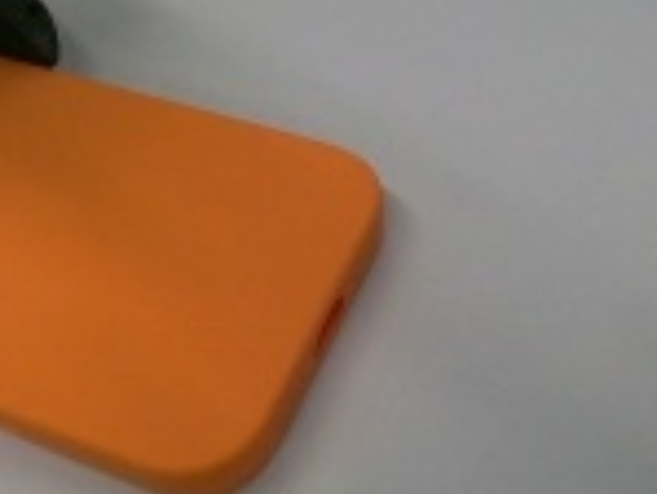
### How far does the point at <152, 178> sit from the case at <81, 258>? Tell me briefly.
Roughly 0.022m.

